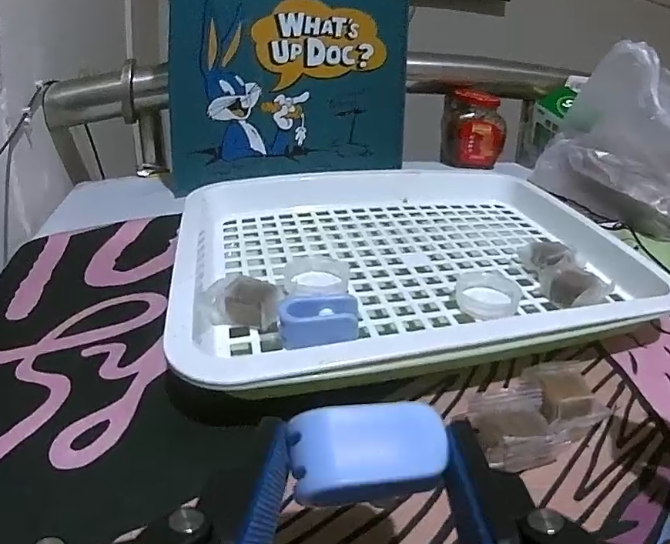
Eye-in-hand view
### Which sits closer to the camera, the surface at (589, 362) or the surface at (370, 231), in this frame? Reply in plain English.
In this photo, of the surface at (589, 362) and the surface at (370, 231), the one closer to the camera is the surface at (589, 362).

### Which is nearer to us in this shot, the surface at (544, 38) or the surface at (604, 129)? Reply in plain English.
Looking at the surface at (544, 38) and the surface at (604, 129), the camera sits closer to the surface at (604, 129).

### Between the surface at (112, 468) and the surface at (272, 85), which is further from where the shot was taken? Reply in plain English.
Of the surface at (272, 85) and the surface at (112, 468), the one farther from the camera is the surface at (272, 85).

